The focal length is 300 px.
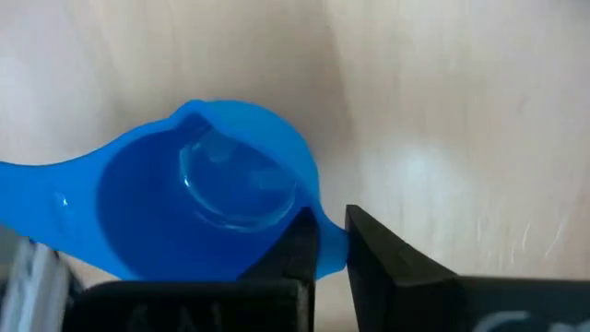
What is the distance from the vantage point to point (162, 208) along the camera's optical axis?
13.5 centimetres

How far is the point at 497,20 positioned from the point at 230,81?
107 millimetres

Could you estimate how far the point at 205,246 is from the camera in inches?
5.34

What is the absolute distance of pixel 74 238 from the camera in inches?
4.56

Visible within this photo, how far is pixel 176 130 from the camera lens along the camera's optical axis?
0.380 feet

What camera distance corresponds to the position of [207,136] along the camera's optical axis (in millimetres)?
135

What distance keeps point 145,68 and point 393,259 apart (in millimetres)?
120

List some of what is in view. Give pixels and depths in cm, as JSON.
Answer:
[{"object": "blue plastic measuring cup", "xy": [207, 203], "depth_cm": 14.8}]

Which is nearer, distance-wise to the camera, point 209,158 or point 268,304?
point 268,304

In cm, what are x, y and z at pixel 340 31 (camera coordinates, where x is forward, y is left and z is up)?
(11.7, -1.8, 5.3)

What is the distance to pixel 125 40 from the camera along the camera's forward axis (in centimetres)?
12.0

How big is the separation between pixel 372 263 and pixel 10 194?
0.131m

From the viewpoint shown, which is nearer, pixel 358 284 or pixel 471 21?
pixel 358 284

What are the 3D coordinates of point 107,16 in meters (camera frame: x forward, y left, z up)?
(0.117, 0.075, 0.060)

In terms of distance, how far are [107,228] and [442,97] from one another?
0.144 metres

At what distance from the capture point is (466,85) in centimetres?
12.1

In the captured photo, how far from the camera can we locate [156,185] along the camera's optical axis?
0.432ft
